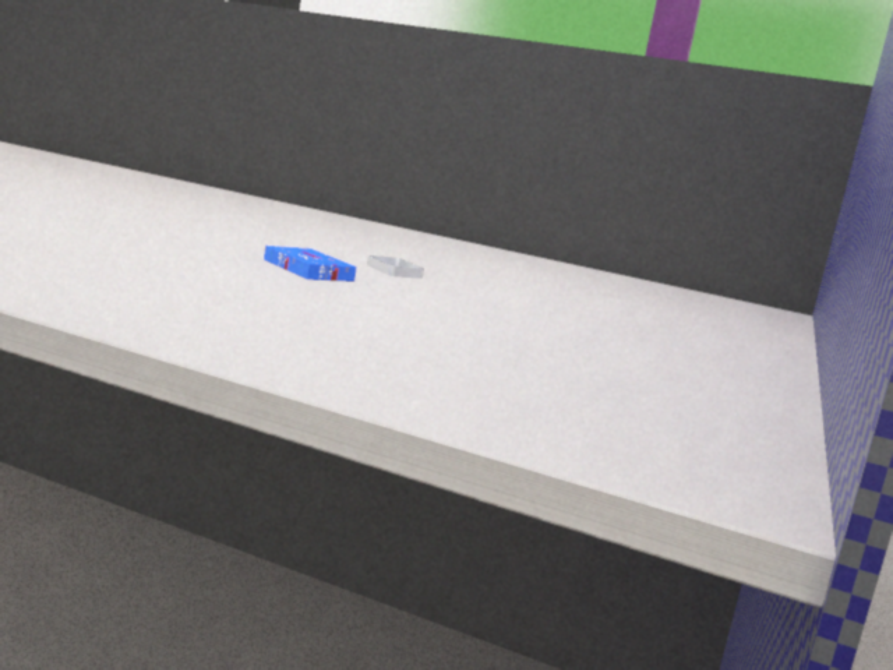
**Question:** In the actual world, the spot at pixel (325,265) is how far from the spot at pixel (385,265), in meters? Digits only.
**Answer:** 0.136

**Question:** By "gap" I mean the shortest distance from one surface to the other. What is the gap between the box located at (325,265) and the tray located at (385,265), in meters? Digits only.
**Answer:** 0.080

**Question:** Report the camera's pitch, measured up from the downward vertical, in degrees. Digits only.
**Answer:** 78

